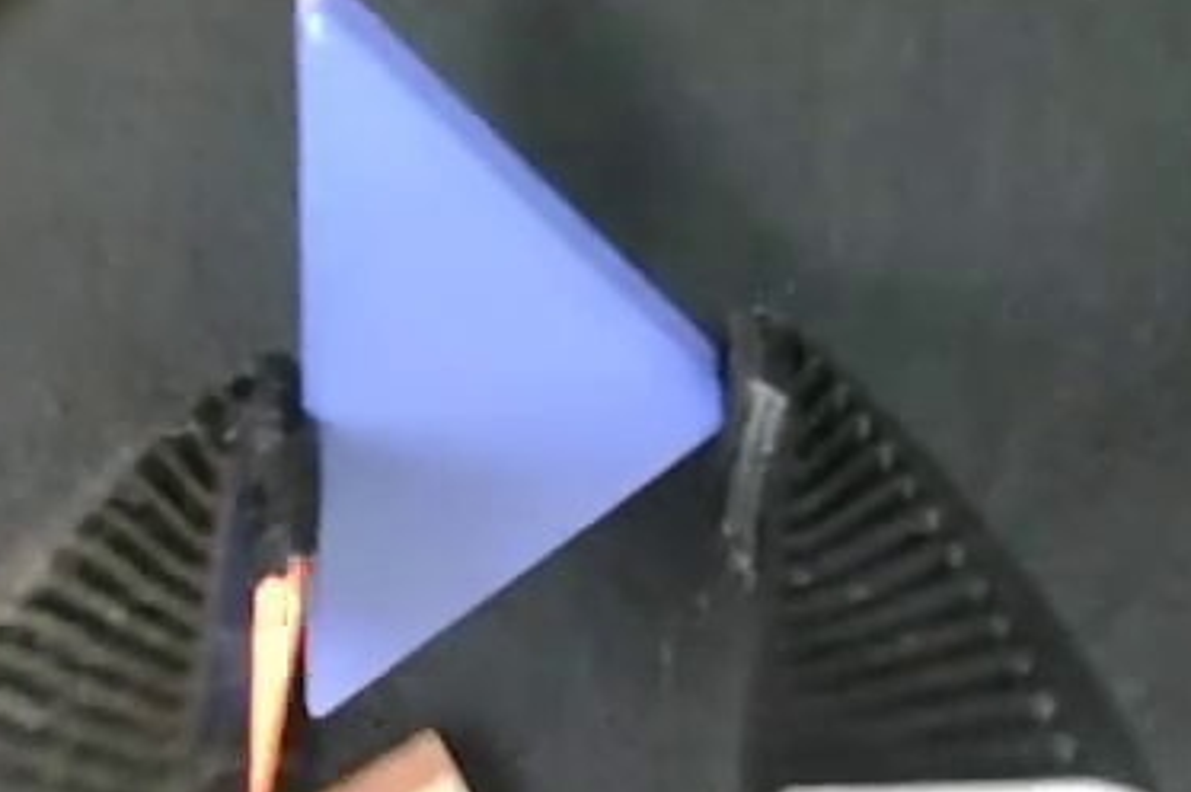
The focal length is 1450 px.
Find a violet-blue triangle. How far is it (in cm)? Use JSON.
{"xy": [451, 330], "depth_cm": 12.3}
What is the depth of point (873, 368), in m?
0.14
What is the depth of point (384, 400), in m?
0.13
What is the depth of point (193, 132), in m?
0.13
